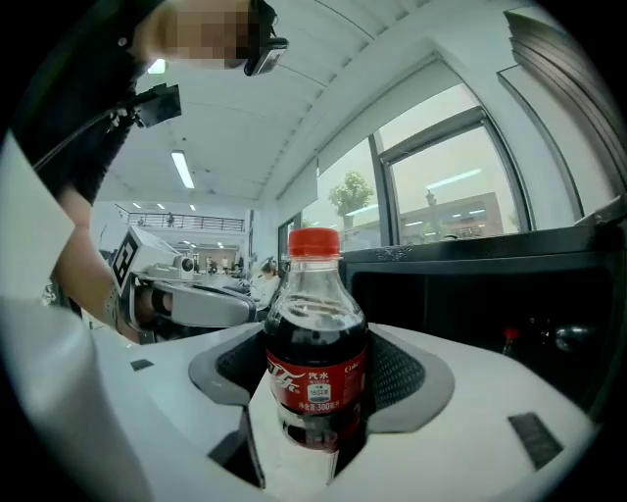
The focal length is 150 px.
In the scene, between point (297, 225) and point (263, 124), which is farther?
point (297, 225)

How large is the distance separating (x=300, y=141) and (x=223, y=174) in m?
1.86

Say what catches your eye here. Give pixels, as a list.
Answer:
- soda bottle [317,354]

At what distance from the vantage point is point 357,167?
1.34m

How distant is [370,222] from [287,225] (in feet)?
6.50

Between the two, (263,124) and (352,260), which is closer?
(352,260)

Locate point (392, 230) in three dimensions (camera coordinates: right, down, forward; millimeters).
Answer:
(547, -154, 998)

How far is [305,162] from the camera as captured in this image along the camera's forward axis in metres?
2.10

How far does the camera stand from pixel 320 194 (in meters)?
1.88

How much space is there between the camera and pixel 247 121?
1480mm

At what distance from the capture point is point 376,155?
1066 millimetres

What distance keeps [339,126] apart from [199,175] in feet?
9.33

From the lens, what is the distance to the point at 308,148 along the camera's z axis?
182.5 centimetres

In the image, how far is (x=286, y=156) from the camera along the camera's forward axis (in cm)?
210.1

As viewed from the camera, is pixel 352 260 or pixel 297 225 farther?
pixel 297 225

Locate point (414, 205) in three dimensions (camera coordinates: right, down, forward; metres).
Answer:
(0.689, -0.329, 0.905)

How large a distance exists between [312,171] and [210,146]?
1.73m

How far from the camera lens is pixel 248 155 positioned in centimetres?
215.8
